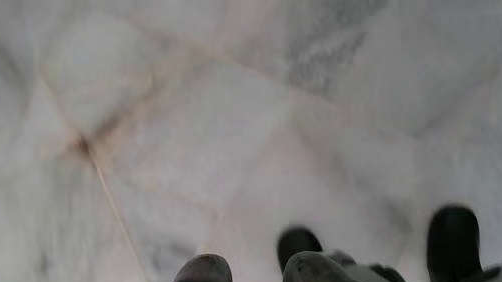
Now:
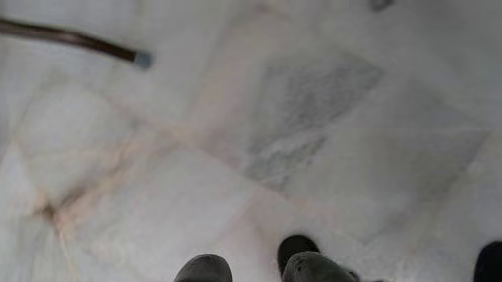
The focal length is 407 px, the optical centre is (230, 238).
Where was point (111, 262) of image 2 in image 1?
[153, 190]
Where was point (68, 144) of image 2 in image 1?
[97, 74]
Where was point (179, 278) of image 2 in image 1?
on the gripper
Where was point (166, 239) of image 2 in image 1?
[209, 159]
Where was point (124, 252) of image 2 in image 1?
[166, 178]
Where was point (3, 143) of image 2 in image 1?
[28, 83]
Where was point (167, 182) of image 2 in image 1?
[204, 100]
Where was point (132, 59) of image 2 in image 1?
out of view
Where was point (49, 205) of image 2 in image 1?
[83, 140]
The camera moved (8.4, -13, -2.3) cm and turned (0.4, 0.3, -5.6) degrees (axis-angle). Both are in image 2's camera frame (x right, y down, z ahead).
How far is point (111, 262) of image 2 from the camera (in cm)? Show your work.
Same point in image 1: (153, 190)
Lens distortion: small
Corrected for the turn = (153, 190) rotated by (-0.4, -0.3, 5.6) degrees = (156, 185)
Shift in y = 185 - 262 = -77 px
Pixels from centre = 185 - 238 = -53 px
Depth = (focal length × move down - pixels from centre × move ahead) / shift = (407 × (-13) - (-53) × (-2.3)) / (-77) = (-5291 - 121.9) / (-77) = -5412.9 / (-77) = 70.3 cm
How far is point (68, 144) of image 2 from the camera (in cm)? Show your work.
Same point in image 1: (97, 74)
Lens distortion: small
Corrected for the turn = (97, 74) rotated by (-0.4, -0.3, 5.6) degrees = (112, 65)
Shift in y = 65 - 144 = -79 px
Pixels from centre = 65 - 238 = -173 px
Depth = (focal length × move down - pixels from centre × move ahead) / shift = (407 × (-13) - (-173) × (-2.3)) / (-79) = (-5291 - 397.9) / (-79) = -5688.9 / (-79) = 72.0 cm
